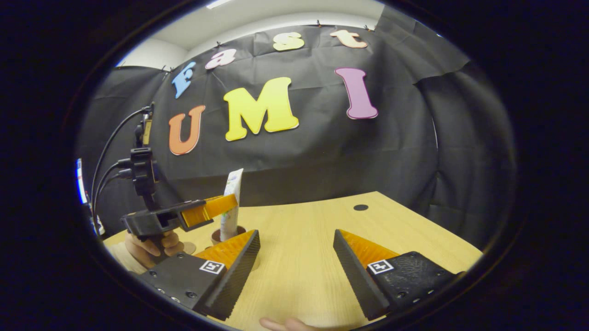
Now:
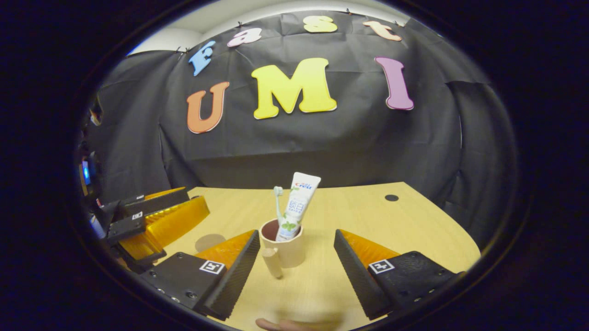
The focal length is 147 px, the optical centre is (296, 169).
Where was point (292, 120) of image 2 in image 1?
[259, 140]
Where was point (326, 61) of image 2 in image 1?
[289, 80]
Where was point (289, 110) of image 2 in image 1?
[255, 131]
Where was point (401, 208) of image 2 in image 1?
[370, 217]
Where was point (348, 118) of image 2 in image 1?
[310, 134]
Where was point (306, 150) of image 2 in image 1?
[272, 167]
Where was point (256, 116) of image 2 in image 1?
[227, 138]
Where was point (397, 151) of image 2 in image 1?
[365, 160]
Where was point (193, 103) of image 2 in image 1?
[174, 125]
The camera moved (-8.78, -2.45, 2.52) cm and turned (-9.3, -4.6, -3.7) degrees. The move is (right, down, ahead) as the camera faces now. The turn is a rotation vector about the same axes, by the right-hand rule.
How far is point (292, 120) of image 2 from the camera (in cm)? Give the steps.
In image 1: (259, 140)
Lens distortion: too large to triangulate
Depth ~ 57.7 cm
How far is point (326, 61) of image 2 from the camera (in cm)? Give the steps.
In image 1: (289, 80)
Lens distortion: too large to triangulate
Depth ~ 48.3 cm
